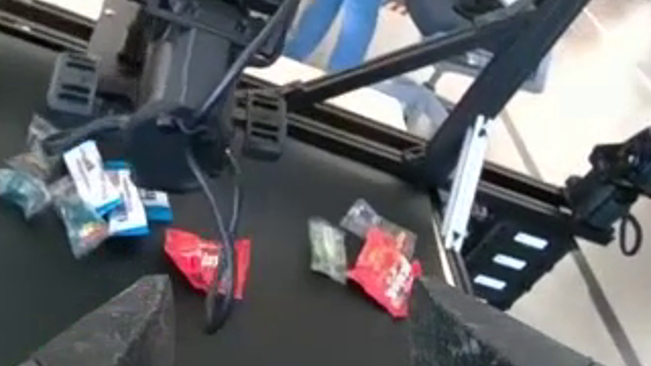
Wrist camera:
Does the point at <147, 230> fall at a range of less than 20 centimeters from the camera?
no
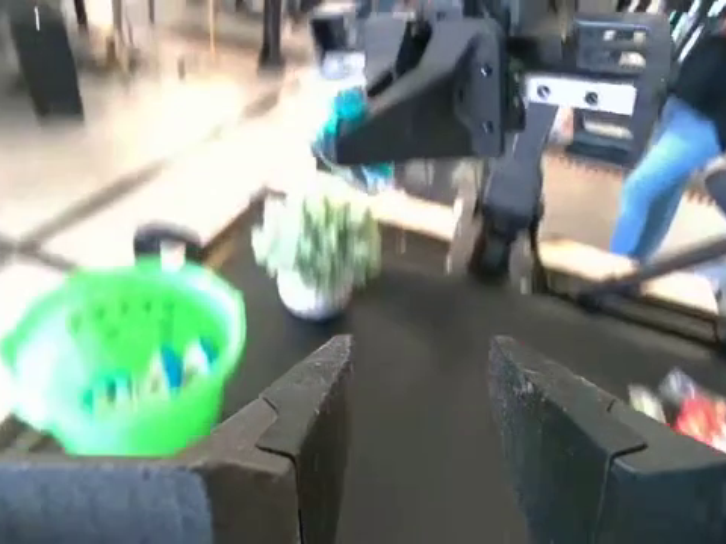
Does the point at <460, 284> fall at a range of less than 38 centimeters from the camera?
no
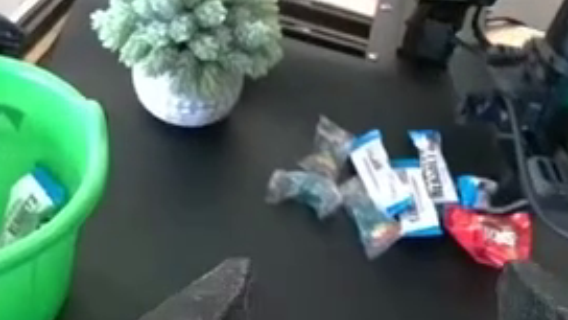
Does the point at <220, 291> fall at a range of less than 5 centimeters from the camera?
no
